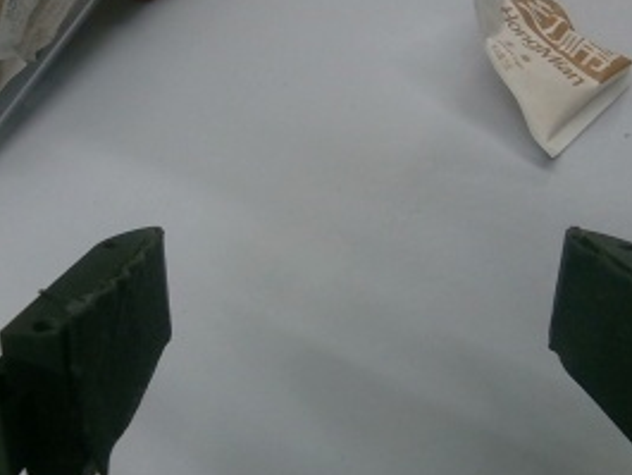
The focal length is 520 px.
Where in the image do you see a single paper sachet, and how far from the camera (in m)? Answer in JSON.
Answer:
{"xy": [554, 60], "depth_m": 0.155}

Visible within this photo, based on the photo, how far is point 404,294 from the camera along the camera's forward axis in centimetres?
13.5

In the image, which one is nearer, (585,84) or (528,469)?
(528,469)

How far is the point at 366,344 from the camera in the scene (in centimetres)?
12.9

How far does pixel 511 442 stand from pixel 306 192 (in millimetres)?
84

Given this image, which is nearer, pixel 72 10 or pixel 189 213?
pixel 189 213

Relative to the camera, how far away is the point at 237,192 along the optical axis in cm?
15.8

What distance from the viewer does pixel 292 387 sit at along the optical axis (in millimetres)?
126

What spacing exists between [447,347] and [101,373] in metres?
0.084

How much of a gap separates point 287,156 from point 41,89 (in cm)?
10.5

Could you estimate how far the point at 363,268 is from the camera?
140 millimetres

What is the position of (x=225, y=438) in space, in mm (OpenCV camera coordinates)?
(-21, 47, 122)

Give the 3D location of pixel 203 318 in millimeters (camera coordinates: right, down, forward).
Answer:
(-30, 21, 138)

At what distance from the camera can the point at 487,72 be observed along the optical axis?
172 millimetres

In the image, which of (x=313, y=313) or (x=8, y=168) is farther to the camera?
(x=8, y=168)

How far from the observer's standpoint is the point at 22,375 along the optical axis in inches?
2.49

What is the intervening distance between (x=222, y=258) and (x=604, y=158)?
0.373ft

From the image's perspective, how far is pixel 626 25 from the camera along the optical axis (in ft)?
0.582
